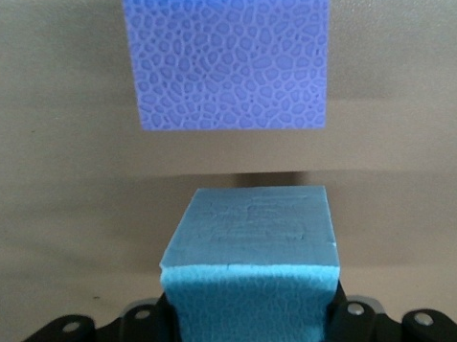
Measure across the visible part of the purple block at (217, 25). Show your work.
Physical size ≈ 5.8 cm
Opposite edges: (125, 25), (328, 25)
Size in the image = 328 − 125 = 203 px
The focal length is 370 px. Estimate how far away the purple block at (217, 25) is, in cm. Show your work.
Depth = focal length × physical size / size in the image = 370 × 5.8 / 203 = 10.6 cm
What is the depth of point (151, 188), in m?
0.20
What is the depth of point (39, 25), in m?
0.17
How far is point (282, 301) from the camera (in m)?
0.12
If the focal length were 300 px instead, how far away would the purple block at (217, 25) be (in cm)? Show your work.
Depth = focal length × physical size / size in the image = 300 × 5.8 / 203 = 8.6 cm
